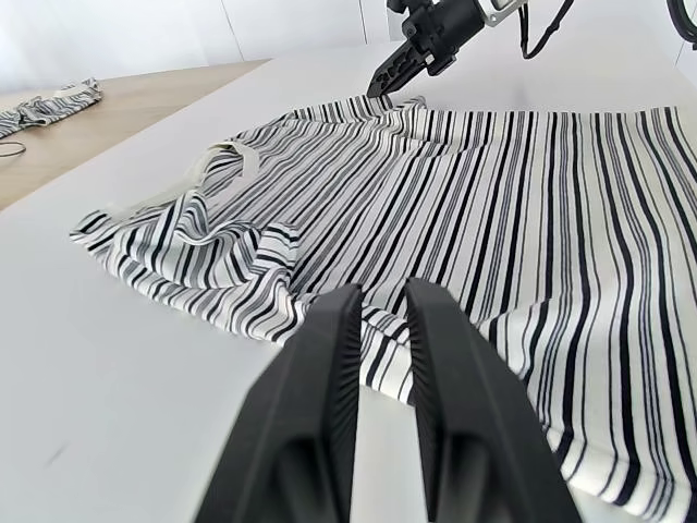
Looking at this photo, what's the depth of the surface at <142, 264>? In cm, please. 24.2 cm, roughly.
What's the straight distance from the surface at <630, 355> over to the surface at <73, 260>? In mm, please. roughly 391 mm
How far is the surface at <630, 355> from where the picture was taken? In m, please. Its depth is about 0.145 m.
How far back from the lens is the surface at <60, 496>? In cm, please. Depth: 14.3 cm.
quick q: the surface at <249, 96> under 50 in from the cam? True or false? true
